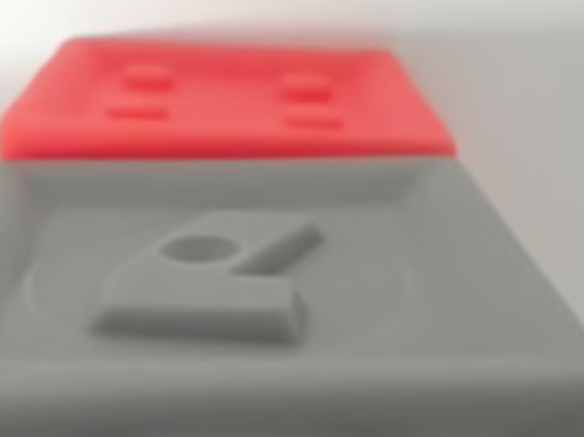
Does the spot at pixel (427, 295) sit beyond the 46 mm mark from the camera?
Yes.

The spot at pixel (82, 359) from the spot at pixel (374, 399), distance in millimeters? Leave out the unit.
22

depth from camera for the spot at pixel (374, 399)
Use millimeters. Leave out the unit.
79

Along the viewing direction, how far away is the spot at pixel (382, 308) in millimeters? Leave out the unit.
92

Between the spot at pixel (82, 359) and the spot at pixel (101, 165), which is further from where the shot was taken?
spot at pixel (101, 165)

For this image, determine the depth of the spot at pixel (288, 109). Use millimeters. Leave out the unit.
145

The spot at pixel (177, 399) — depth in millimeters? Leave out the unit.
78

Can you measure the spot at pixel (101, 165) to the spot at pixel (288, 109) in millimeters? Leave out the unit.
32

